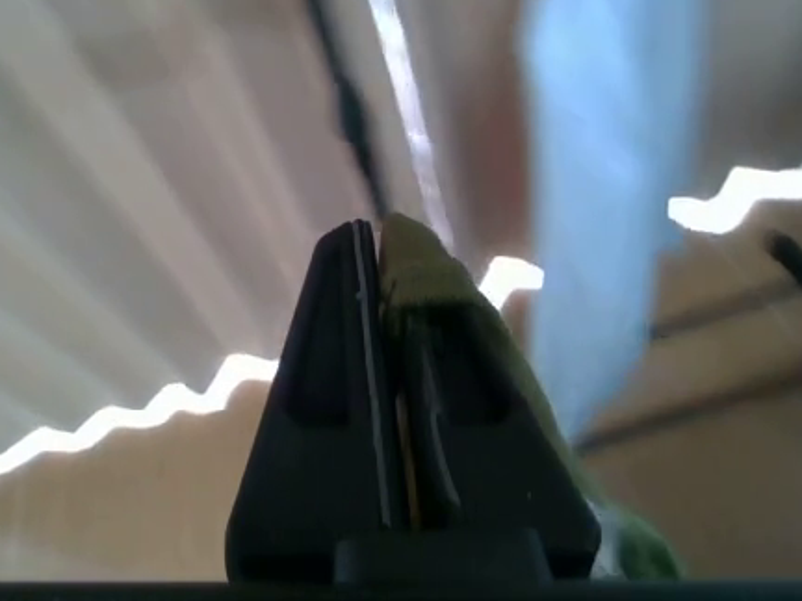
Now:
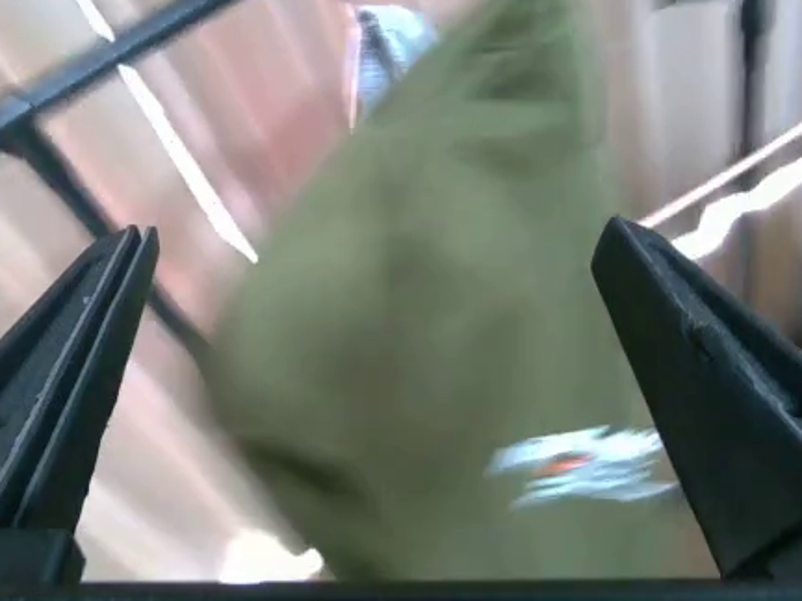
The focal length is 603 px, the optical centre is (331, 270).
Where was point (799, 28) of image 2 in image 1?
out of view
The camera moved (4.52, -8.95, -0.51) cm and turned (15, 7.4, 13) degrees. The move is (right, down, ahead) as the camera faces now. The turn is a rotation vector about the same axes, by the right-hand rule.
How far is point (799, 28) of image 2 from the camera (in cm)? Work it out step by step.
Same point in image 1: out of view, so can't triangulate
Estimated depth ≈ 103.4 cm
